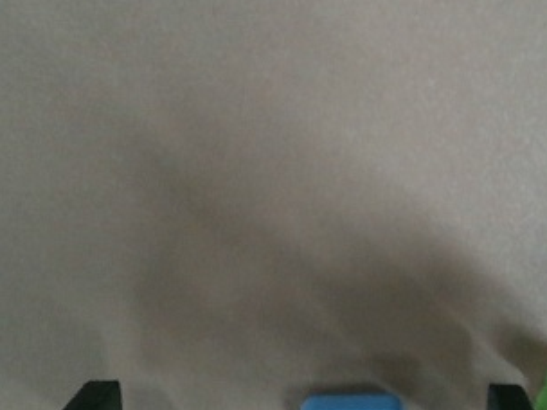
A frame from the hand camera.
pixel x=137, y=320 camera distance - 162 mm.
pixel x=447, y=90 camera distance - 143 mm.
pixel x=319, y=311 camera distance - 157 mm.
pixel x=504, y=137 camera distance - 144 mm.
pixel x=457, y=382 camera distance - 157 mm.
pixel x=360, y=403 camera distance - 157 mm.
